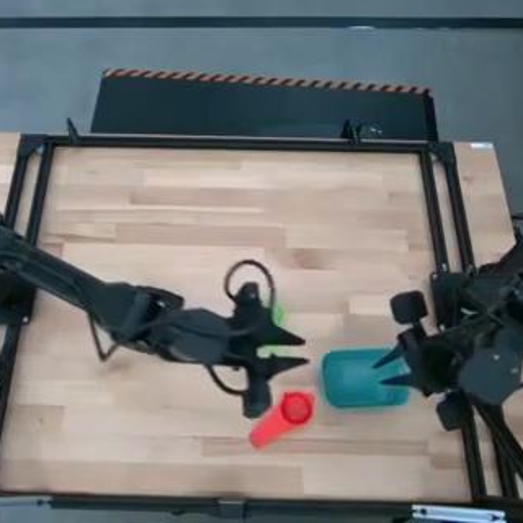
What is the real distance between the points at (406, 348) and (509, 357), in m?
0.166
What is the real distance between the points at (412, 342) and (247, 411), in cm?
25.4
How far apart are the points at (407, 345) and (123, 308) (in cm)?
39.7
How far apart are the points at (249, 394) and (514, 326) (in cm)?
33.0
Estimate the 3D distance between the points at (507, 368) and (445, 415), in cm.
14.4
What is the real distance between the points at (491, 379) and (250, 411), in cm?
28.3
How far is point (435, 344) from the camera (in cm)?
67.4
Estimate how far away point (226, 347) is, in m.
0.669
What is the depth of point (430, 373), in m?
0.651
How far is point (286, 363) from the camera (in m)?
0.705
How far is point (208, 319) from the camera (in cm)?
60.4
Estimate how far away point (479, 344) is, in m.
0.620
